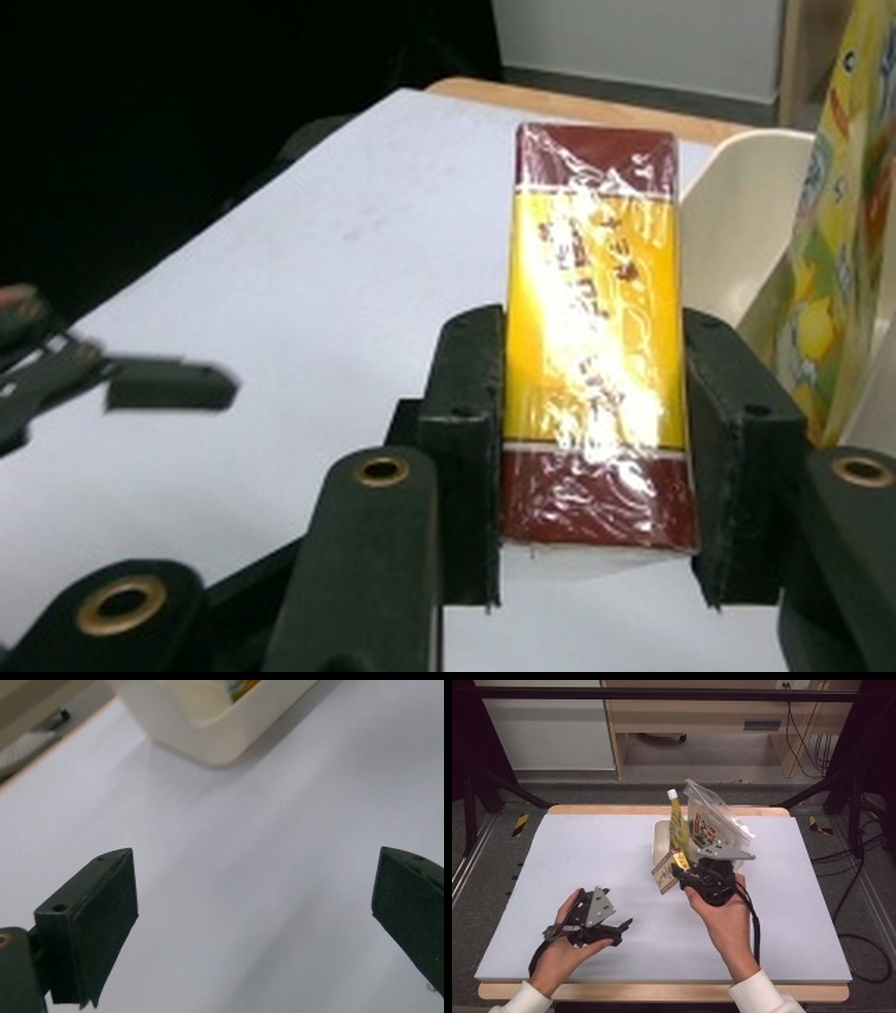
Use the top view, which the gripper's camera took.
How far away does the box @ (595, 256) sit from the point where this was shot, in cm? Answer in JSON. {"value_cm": 10.2}
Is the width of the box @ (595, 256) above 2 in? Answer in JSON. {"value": false}
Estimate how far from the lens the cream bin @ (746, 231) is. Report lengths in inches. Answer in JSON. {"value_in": 13.1}
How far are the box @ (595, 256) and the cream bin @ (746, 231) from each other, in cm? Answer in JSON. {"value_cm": 25.3}
